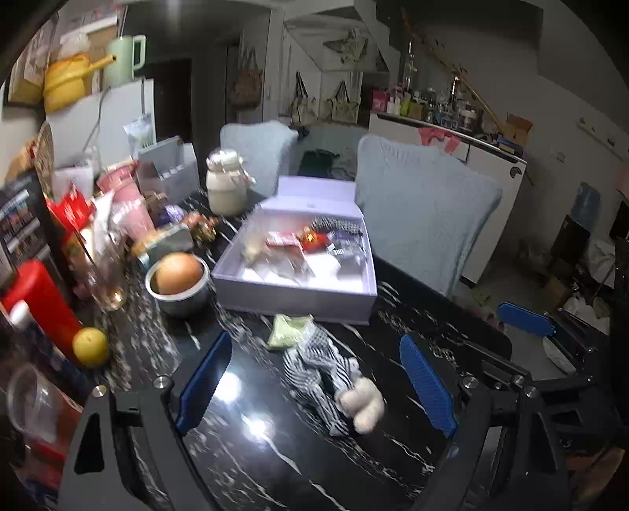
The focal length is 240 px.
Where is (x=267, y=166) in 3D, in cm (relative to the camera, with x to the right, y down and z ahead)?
(-14.3, -31.1, 69.9)

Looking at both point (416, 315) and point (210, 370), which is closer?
point (210, 370)

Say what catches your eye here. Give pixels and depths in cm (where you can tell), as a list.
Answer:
- black-and-white striped soft cloth (315, 366): 22.7 cm
- pale green soft packet (289, 330): 30.6 cm
- steel bowl (181, 299): 27.5 cm
- open lavender box (295, 303): 32.0 cm
- red container (39, 303)
- lemon (91, 346)

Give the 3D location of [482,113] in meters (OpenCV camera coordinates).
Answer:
(1.224, -1.108, 1.161)

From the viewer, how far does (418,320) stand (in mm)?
346

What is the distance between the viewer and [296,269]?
0.385 metres

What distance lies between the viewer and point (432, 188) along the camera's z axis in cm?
59.1

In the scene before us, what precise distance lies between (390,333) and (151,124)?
0.883m

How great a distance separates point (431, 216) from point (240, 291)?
534 millimetres

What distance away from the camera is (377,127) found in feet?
5.103

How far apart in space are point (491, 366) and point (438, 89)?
6.935ft

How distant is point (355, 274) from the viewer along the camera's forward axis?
41.8 centimetres

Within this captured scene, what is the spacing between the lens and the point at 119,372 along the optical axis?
0.222 meters

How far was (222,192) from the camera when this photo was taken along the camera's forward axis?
1.677ft

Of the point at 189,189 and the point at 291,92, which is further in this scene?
the point at 291,92

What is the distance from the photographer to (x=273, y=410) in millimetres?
228

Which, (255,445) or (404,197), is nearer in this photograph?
(255,445)

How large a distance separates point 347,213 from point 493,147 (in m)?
1.305
